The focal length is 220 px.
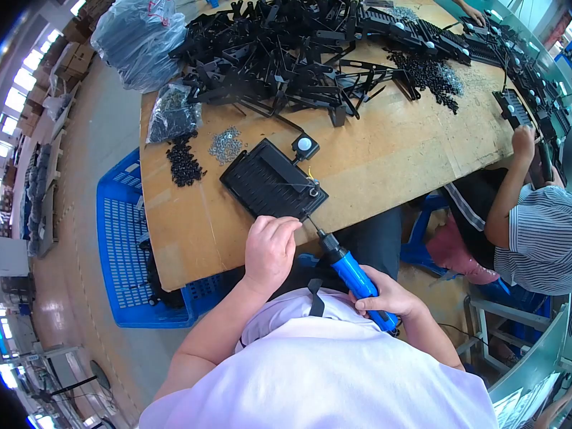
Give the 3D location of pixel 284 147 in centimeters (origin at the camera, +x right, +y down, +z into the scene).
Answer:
(-0.3, -13.6, 43.5)

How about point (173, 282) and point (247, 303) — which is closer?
point (247, 303)

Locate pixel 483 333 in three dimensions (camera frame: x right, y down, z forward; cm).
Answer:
(117.6, 72.3, 76.4)

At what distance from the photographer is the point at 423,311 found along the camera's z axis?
12.51 inches

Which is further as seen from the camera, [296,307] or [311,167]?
[311,167]

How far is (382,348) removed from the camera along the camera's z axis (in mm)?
223

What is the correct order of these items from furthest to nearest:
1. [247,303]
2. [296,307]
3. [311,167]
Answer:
[311,167]
[296,307]
[247,303]

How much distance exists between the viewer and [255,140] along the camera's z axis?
1.494 feet

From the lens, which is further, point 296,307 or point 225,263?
point 225,263

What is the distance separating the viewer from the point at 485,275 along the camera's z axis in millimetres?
535

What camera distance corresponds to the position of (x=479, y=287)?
0.847 meters

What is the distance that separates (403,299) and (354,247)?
0.164 m

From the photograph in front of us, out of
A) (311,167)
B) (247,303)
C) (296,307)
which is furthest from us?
(311,167)

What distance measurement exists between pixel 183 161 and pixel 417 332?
2.064 feet

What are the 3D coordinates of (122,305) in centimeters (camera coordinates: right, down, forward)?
(-62.9, 33.4, 61.1)

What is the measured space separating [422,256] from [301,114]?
0.874 meters

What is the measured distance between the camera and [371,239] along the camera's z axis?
446 mm

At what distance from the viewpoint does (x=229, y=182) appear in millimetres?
434

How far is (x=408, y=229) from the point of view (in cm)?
98.2

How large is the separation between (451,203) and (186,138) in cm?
81.9

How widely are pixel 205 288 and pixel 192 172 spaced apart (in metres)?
0.365

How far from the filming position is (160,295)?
2.554ft

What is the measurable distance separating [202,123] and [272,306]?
45.0 cm
